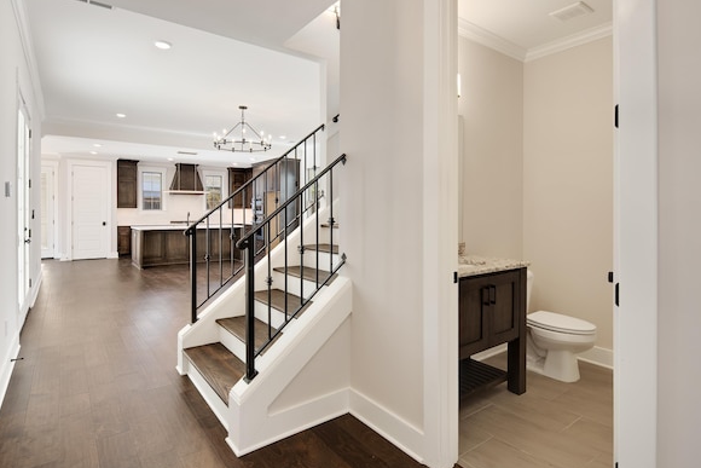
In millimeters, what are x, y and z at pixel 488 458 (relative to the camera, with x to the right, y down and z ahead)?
(712, 1160, 1957)

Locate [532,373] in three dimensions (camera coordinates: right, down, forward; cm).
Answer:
(146, 111, 304)

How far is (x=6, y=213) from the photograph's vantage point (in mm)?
2774

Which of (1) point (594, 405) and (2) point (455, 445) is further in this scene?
(1) point (594, 405)

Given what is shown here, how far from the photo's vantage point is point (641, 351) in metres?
1.19

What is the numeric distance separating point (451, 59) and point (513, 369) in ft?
7.02

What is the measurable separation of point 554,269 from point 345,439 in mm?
2476

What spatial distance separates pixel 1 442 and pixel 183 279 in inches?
192

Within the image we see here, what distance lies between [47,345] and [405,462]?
342 centimetres

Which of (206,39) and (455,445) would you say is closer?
(455,445)

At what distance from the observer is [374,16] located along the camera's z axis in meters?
2.18

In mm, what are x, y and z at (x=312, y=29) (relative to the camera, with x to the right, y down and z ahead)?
(-354, -1883, 3367)

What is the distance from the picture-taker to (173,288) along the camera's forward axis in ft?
19.5

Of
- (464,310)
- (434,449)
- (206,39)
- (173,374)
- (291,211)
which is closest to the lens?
(434,449)

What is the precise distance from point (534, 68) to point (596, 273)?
1931 millimetres

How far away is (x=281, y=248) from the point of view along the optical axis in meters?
3.46

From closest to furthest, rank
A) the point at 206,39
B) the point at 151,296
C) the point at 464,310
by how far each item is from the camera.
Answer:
1. the point at 464,310
2. the point at 206,39
3. the point at 151,296

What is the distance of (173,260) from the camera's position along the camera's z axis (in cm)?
855

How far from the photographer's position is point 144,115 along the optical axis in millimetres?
6417

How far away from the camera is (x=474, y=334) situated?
232cm

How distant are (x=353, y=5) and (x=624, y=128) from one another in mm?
1806

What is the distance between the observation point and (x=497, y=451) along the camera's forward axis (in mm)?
2020
